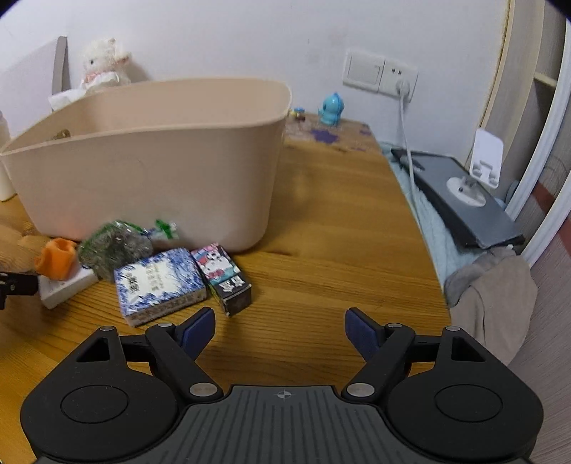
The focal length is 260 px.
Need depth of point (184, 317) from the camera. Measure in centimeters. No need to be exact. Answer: About 18 centimeters
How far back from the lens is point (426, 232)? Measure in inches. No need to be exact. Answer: About 16 inches
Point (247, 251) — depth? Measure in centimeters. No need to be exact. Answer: About 24 centimeters
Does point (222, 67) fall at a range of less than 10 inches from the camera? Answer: No
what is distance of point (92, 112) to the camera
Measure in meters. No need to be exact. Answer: About 0.28 meters
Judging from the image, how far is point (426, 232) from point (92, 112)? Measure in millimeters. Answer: About 567 millimeters
